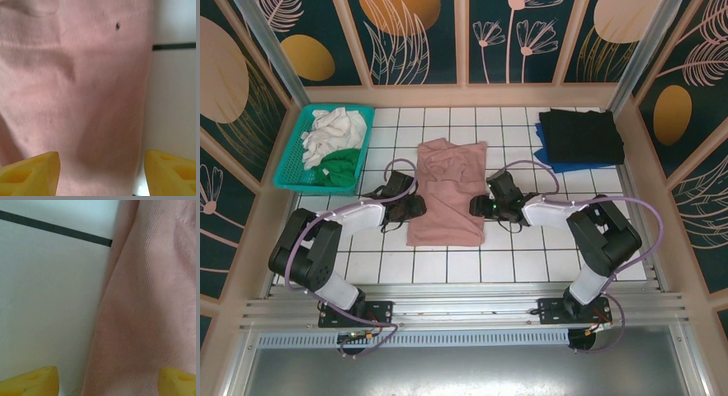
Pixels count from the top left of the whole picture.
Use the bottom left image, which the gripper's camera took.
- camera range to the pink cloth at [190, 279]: 5 inches.
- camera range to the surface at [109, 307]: 4 inches.
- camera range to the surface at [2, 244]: 4 inches.
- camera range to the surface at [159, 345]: 4 inches.
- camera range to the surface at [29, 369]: 4 inches.
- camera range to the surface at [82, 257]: 4 inches.
